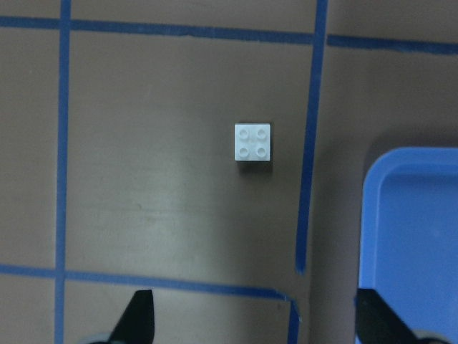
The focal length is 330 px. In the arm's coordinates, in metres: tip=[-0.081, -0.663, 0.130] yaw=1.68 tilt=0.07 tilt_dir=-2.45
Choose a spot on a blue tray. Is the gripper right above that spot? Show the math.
Blue tray: at (409, 221)
Spot straight below the gripper: (251, 221)
Offset right in the picture ≈ 0.151 m
Offset up in the picture ≈ -0.001 m
Picture right, in the arm's axes = (cos(yaw), sin(yaw)) = (cos(1.68), sin(1.68)) = (-0.109, 0.994)
Picture up, in the arm's axes = (-sin(yaw), cos(yaw)) = (-0.994, -0.109)
Move = offset right × picture right + offset up × picture up = 0.151 × (-0.109, 0.994) + (-0.001) × (-0.994, -0.109) = (-0.015, 0.150) m
New position = tip + move = (-0.081, -0.663) + (-0.015, 0.150) = (-0.096, -0.513) m
Distance to move = √((-0.015)² + 0.150²) = 0.151 m
Lined up (within 0.02 m)? 0.151 ≥ 0.02, so no
